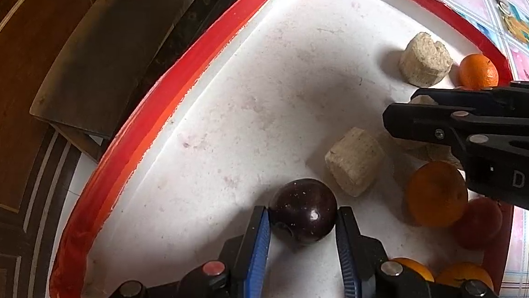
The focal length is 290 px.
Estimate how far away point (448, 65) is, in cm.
16.8
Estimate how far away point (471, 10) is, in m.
0.276
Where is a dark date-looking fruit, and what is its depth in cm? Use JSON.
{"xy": [304, 206], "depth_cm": 10.6}
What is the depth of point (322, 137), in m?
0.153
